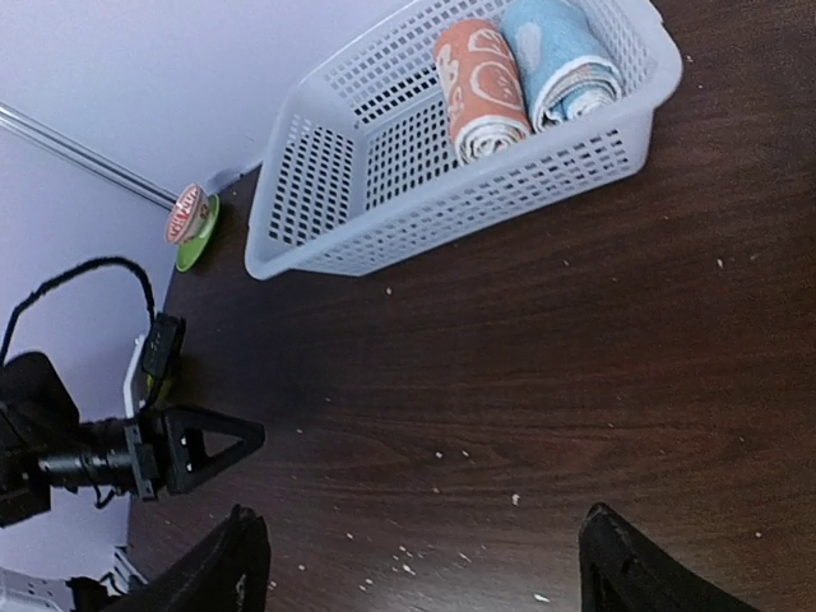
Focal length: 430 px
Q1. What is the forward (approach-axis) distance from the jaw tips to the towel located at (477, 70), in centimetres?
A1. 28.6 cm

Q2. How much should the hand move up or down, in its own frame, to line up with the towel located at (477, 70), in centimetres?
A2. 13.2 cm up

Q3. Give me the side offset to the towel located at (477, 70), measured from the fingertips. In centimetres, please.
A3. 4.6 cm right

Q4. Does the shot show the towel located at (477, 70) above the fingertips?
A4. yes

